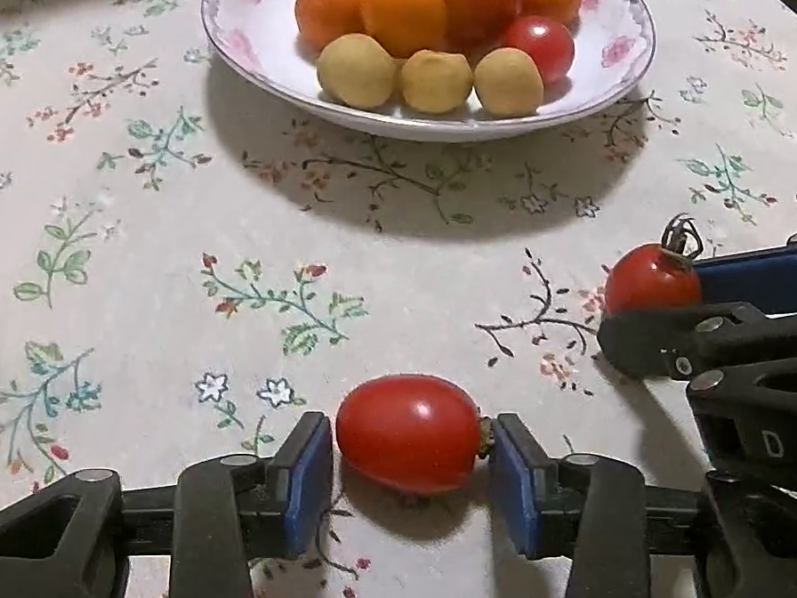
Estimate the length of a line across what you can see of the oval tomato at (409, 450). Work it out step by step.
Physical size ≈ 2.7 cm
Endpoints: (409, 375), (409, 494)
Size in the image = 494 - 375 = 119 px
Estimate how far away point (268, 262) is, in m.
0.208
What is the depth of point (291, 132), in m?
0.246
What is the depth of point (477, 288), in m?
0.208
